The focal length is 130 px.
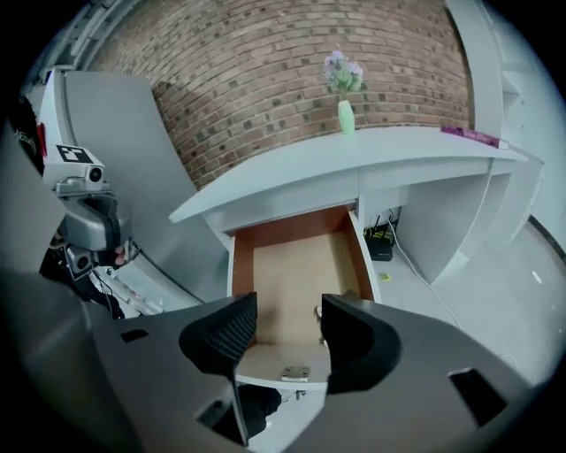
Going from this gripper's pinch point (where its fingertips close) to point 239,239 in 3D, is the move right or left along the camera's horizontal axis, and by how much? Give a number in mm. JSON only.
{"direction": "left", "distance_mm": 116}

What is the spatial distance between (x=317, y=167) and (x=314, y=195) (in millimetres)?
84

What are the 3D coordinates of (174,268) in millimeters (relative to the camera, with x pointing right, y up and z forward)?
(-520, -193, 505)

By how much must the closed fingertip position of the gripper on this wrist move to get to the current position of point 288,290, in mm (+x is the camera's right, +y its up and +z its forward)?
(16, -114, 224)

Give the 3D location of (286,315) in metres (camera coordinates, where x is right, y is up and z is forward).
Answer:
(0.002, -0.225, 0.303)

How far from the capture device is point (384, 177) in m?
0.204

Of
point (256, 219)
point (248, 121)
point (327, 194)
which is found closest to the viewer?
point (327, 194)

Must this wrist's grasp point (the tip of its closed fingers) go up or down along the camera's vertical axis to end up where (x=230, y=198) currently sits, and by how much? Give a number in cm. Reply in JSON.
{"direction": "up", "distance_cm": 9.3}

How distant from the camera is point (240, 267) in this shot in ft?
1.072

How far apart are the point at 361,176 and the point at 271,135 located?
0.632 m

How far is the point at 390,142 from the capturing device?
0.648 feet

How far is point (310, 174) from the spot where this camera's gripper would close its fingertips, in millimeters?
130

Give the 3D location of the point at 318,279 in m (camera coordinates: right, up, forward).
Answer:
(0.087, -0.135, 0.327)

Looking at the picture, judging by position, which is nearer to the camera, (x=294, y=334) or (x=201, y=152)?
(x=294, y=334)

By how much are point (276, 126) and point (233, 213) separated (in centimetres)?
61.9

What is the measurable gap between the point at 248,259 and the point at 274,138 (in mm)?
645

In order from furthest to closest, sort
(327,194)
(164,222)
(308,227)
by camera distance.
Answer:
(164,222) > (308,227) > (327,194)

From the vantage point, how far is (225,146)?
664 mm

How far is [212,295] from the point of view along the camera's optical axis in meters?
0.694

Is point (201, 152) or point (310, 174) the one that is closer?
point (310, 174)

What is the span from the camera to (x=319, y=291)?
313 millimetres

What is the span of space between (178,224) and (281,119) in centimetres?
76.4

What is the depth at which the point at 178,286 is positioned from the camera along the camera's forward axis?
19.55 inches

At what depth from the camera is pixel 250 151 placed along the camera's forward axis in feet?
2.263

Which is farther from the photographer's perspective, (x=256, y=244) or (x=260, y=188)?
(x=256, y=244)

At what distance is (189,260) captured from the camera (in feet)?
1.979

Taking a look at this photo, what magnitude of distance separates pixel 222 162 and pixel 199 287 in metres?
0.741
